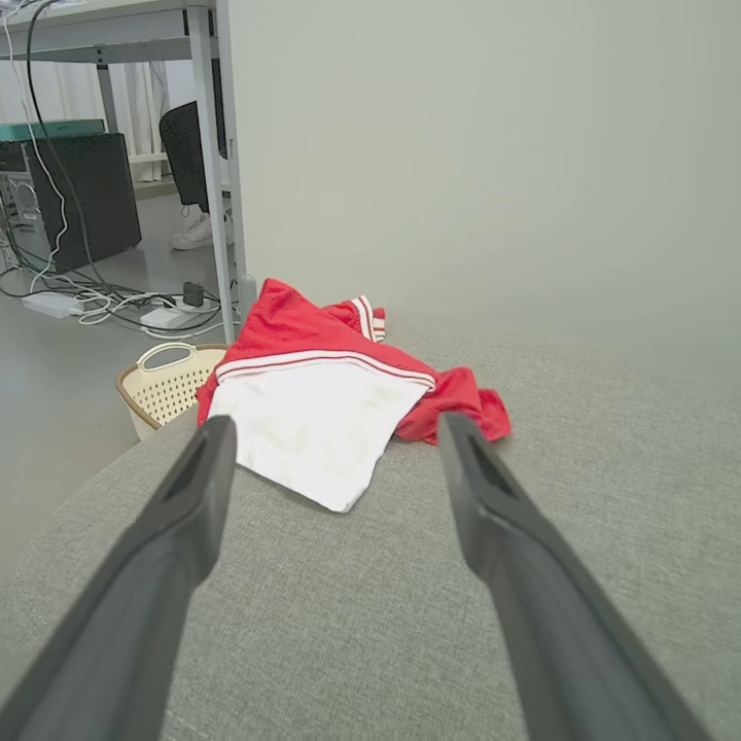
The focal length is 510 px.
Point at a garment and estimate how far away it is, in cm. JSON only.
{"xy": [320, 389], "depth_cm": 33.2}
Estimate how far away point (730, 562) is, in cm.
24.4
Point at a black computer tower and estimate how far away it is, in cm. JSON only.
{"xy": [91, 155], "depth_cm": 172.1}
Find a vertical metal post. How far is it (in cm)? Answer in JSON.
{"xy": [206, 49], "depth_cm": 90.1}
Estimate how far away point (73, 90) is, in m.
2.010
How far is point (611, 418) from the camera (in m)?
0.357
